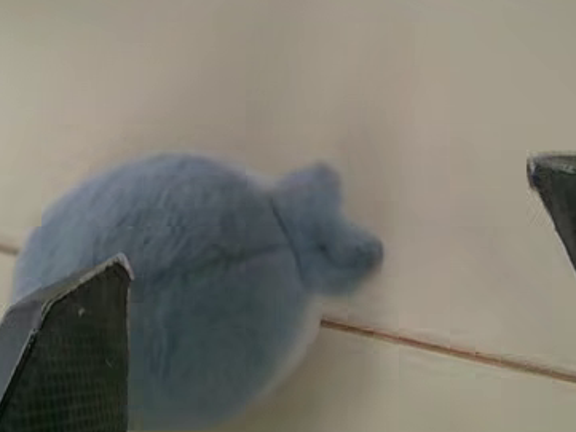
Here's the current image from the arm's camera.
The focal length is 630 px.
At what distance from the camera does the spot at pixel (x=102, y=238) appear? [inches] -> 6 in
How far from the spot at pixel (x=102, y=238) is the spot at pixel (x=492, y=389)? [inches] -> 5 in
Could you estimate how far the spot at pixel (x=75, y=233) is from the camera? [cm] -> 16 cm
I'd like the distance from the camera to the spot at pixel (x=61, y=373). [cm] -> 8 cm
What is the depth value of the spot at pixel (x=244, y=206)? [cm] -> 17 cm
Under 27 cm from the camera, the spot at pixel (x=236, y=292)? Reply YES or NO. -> YES
